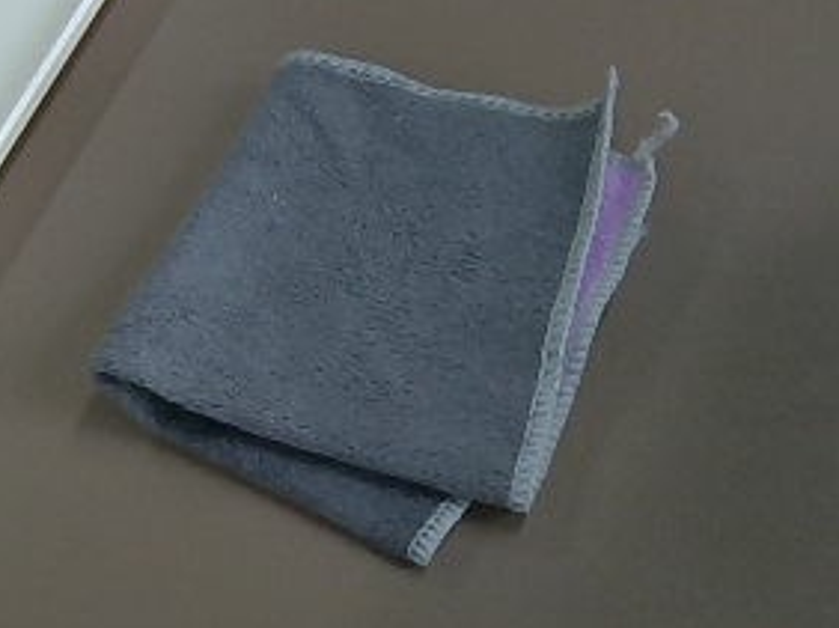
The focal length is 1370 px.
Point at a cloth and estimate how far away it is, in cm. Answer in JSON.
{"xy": [361, 328], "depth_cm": 37.8}
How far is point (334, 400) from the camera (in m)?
0.370
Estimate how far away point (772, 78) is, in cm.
39.3
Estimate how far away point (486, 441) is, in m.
0.355
